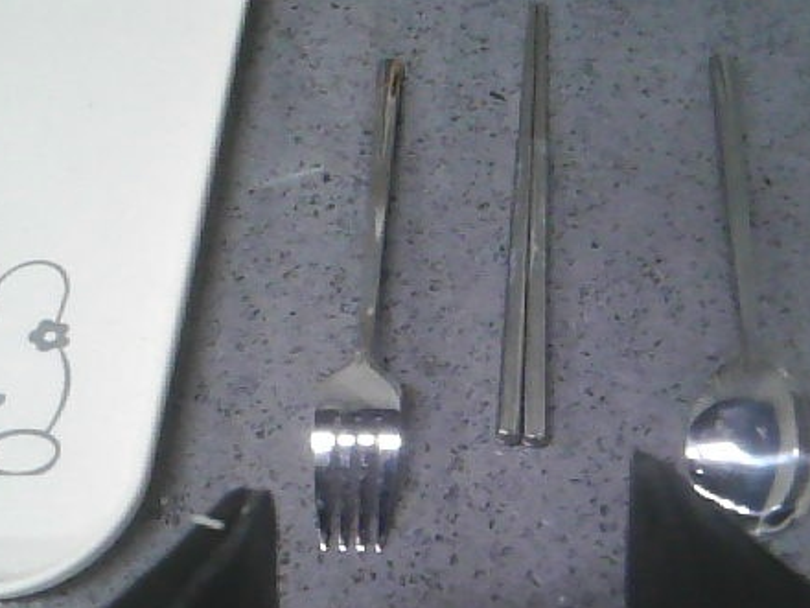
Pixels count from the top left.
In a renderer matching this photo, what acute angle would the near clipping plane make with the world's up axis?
About 57 degrees.
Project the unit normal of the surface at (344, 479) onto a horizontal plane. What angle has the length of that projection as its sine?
About 6 degrees.
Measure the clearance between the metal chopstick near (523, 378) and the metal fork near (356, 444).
About 1.1 inches.
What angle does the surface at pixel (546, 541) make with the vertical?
About 90 degrees.
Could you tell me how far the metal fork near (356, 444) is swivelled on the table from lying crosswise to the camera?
About 90 degrees.
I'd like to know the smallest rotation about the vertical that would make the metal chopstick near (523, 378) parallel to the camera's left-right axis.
About 85 degrees.
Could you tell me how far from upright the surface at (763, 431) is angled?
About 84 degrees.
